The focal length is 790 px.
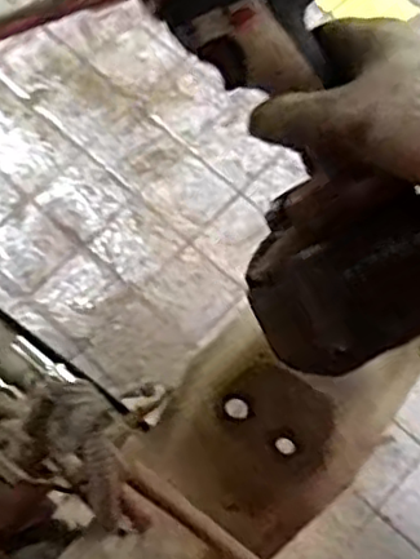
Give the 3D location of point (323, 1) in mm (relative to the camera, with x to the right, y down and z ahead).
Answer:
(263, -643, 1875)

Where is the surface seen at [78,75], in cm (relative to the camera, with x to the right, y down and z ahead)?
(-28.9, -44.4, 174.5)

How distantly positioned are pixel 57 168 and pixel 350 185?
50.76 inches

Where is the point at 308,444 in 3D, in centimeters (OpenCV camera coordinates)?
(6.4, 10.8, 51.2)

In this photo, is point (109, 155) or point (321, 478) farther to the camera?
point (109, 155)

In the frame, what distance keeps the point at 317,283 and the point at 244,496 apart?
0.513 ft

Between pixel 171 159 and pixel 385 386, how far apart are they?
3.852ft

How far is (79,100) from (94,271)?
15.92 inches

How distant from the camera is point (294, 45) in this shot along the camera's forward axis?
45.7cm

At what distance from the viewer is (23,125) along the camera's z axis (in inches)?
67.00

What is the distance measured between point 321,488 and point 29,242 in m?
1.20

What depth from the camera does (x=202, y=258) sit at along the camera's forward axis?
63.43 inches

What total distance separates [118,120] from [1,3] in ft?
1.35

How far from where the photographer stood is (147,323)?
1552 millimetres

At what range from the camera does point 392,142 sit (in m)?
0.42

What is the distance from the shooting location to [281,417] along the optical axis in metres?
0.52

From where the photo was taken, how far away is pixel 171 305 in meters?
1.57

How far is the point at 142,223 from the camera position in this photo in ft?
5.30

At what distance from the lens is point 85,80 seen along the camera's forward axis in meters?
1.74
